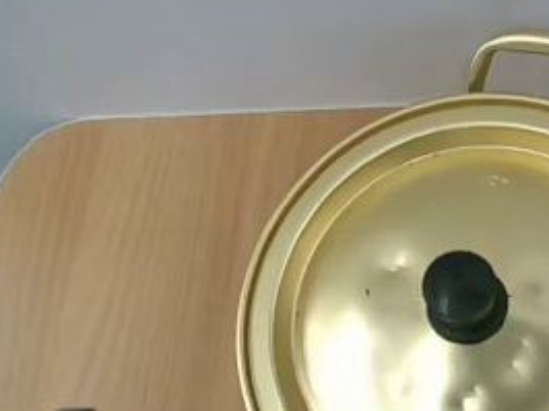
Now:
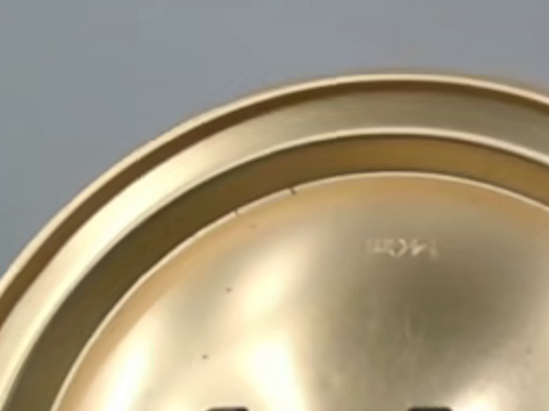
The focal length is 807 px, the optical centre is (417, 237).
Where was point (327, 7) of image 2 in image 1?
out of view
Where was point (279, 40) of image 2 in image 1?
out of view
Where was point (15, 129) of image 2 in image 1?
out of view
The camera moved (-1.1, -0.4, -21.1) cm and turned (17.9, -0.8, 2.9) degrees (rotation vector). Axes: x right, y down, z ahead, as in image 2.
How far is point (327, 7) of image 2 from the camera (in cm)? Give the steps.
In image 1: out of view, so can't triangulate
Estimated depth ≈ 39.4 cm
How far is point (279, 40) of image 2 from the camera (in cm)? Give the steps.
In image 1: out of view, so can't triangulate
Estimated depth ≈ 40.9 cm
